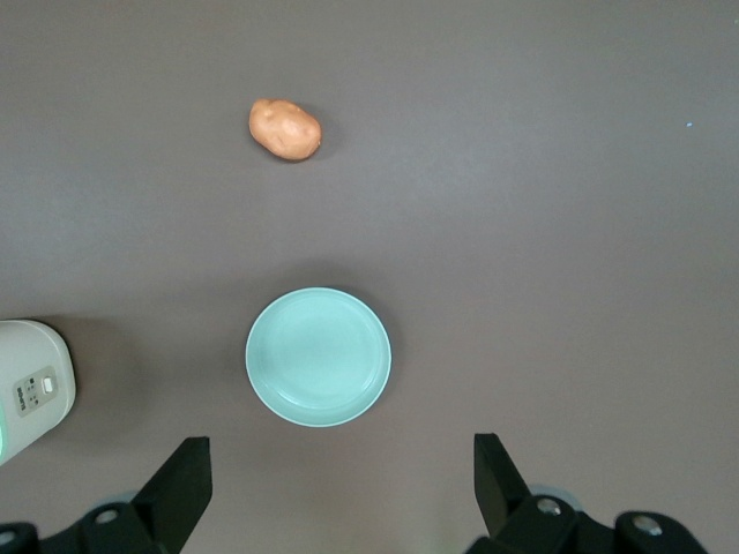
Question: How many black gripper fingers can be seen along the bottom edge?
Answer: Two fingers

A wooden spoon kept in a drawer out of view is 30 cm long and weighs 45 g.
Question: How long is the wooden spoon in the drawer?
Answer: The wooden spoon is 30 cm long.

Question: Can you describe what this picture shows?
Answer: A light turquoise plate and a brown potato-like object sit on a plain grey surface, with part of a white device at the left and black gripper fingers at the bottom.

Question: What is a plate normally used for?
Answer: It is normally used for holding or serving food.

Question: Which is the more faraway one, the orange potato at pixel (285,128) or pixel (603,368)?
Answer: pixel (603,368)

